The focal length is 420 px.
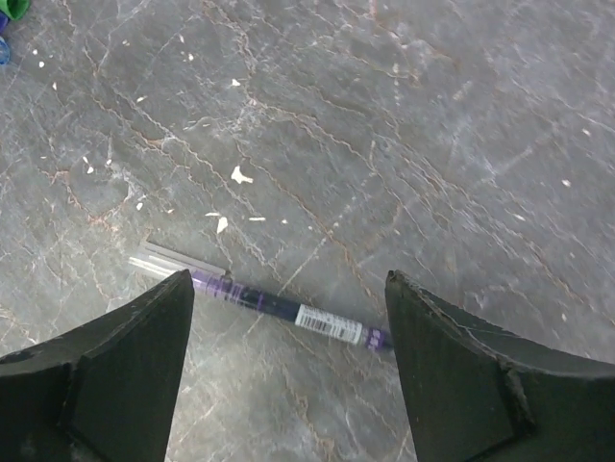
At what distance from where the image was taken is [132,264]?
0.657 feet

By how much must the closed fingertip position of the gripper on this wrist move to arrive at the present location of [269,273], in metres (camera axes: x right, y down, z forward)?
(-0.012, 0.003, 0.050)

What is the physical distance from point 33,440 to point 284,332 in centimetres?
14.3

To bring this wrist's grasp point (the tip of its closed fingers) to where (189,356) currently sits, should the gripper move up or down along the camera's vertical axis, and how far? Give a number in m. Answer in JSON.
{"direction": "down", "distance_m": 0.043}

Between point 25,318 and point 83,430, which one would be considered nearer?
point 83,430

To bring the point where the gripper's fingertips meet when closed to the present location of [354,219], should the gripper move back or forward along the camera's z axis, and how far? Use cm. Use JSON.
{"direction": "forward", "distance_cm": 5.0}

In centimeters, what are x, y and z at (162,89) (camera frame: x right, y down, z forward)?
(-7.2, -7.1, 20.4)

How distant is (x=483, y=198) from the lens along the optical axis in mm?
199

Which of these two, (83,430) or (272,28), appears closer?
(83,430)

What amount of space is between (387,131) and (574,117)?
8.8cm

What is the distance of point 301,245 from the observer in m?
0.199

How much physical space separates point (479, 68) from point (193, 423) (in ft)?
0.718

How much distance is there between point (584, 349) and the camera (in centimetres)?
19.5

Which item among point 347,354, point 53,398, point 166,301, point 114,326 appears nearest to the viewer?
point 53,398

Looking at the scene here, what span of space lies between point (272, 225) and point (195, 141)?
0.056 m

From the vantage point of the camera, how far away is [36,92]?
205 millimetres

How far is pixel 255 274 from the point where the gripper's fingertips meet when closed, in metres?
0.053

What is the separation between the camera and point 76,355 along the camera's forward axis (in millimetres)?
73

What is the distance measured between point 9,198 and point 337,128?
16.8 cm

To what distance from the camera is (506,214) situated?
0.199m

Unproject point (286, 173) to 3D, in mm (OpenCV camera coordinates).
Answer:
(-10, -28, 201)

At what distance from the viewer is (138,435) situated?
0.094 metres

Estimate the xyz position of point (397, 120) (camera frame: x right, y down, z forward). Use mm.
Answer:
(43, -53, 201)

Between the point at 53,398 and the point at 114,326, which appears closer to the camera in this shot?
the point at 53,398

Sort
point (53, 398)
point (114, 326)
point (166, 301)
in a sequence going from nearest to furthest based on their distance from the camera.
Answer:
point (53, 398)
point (114, 326)
point (166, 301)

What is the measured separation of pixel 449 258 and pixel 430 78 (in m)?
0.087

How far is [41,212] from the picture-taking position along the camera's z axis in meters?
0.202
